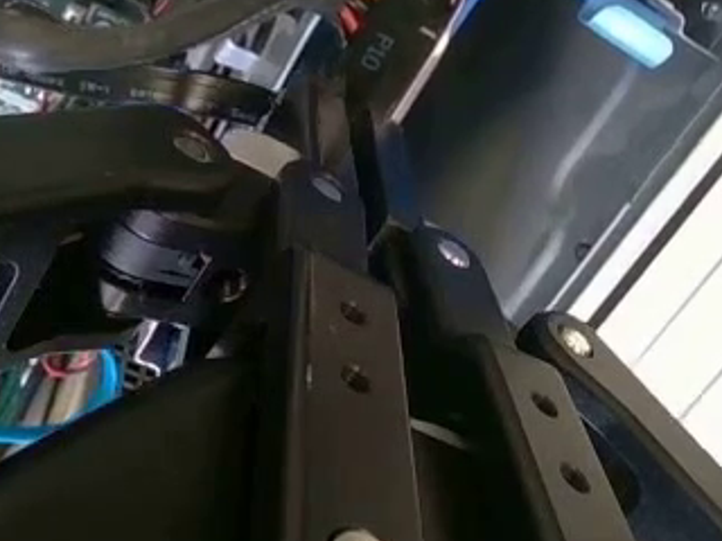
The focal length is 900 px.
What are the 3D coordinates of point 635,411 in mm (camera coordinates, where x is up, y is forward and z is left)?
(-17, 112, -33)

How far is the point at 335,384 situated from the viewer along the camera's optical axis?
0.277 feet

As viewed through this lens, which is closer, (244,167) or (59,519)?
(59,519)

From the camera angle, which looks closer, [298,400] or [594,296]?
[298,400]

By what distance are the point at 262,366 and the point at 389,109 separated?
8.8 cm

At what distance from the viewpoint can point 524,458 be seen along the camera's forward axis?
8.8 centimetres

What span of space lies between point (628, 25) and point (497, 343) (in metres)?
0.077

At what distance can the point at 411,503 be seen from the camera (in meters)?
0.077

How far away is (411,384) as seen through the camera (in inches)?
4.46

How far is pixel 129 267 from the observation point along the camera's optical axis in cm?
10.7

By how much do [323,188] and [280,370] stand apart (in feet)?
0.138

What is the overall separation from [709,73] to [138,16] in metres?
0.185

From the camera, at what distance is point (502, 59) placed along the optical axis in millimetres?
249

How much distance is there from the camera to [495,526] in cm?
8.8

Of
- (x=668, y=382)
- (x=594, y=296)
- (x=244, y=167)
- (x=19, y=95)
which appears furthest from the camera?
(x=668, y=382)

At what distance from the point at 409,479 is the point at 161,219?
0.045 m

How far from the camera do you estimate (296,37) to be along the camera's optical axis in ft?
0.555

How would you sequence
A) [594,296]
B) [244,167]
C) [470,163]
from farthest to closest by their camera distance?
1. [470,163]
2. [594,296]
3. [244,167]

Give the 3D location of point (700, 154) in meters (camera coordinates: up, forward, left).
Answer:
(0.021, 0.162, -0.061)

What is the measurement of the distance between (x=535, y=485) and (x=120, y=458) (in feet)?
0.123

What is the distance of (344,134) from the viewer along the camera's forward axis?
14.1 cm

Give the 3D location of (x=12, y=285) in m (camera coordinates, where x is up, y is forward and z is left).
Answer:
(-0.002, 0.093, 0.037)

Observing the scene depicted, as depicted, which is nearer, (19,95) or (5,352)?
(5,352)
